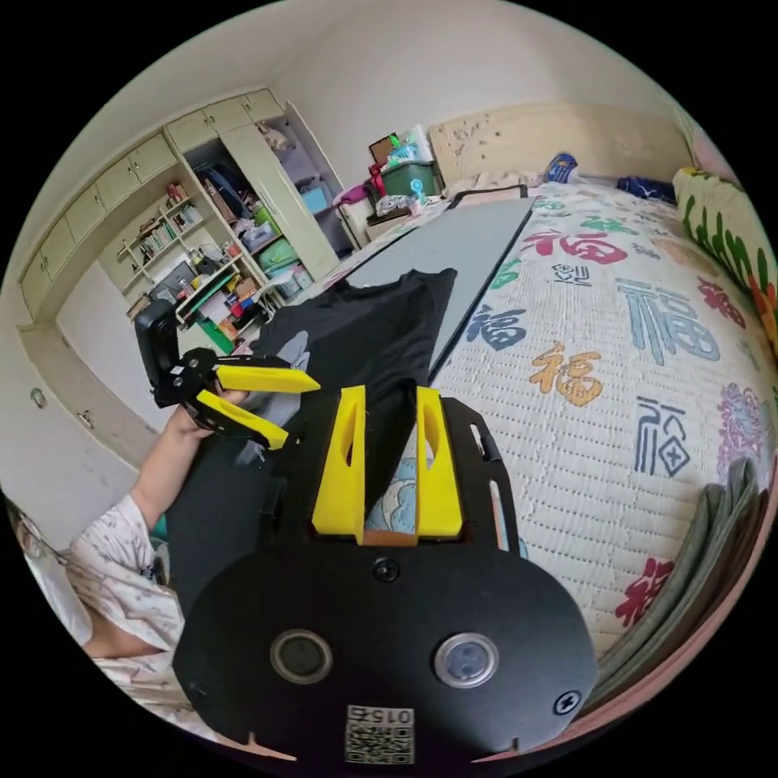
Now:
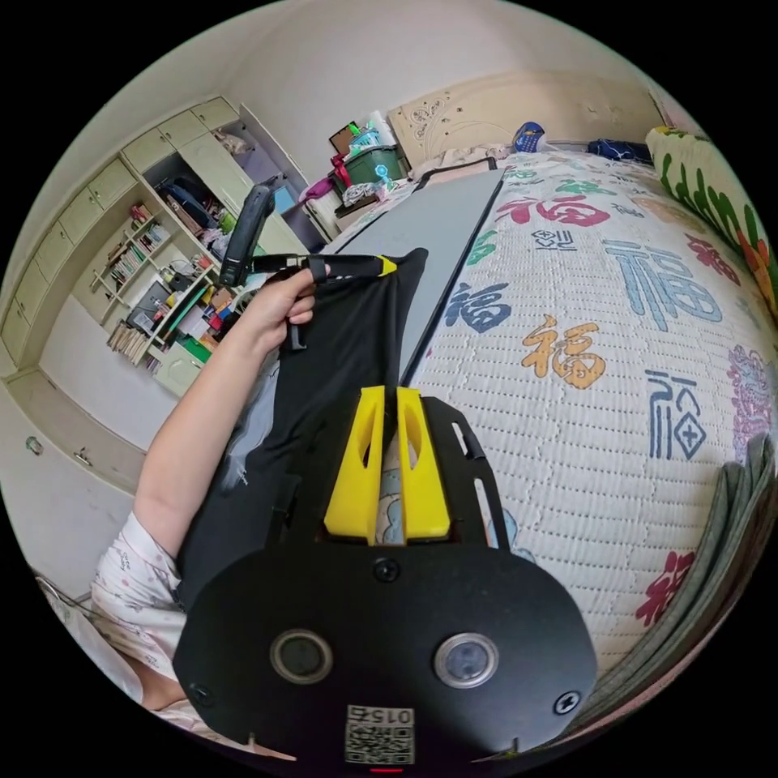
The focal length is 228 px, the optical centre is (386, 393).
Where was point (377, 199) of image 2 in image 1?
[409, 213]
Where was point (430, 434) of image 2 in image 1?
moved
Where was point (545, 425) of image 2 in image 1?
[543, 432]
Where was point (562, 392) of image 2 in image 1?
[561, 407]
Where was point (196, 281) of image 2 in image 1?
[223, 267]
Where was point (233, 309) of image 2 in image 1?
[256, 300]
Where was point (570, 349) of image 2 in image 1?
[573, 372]
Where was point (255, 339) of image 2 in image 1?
moved
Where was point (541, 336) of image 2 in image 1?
[549, 359]
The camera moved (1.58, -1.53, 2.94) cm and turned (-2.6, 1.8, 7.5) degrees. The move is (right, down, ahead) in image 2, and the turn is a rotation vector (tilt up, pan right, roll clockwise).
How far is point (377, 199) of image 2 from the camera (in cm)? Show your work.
Match in image 1: (409, 213)
Lens distortion: too large to triangulate
Estimated depth ≈ 141.9 cm
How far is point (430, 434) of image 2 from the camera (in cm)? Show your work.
Match in image 1: it moved, so can't triangulate
Estimated depth ≈ 8.9 cm
